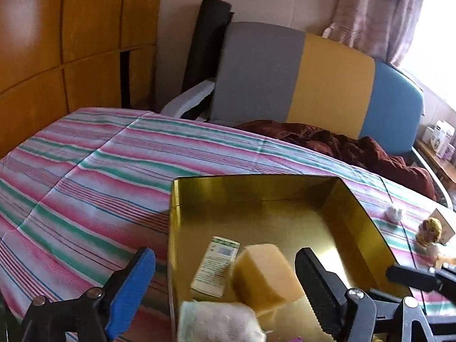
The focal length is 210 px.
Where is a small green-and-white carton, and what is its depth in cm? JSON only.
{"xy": [216, 266], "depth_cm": 21.0}
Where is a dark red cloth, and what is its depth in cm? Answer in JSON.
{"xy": [346, 146], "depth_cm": 79.3}
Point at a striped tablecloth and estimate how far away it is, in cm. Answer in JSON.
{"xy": [70, 191], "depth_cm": 30.3}
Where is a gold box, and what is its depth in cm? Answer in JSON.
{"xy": [356, 219], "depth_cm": 28.8}
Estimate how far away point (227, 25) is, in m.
0.830
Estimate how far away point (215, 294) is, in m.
0.186
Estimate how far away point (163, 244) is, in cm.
26.1
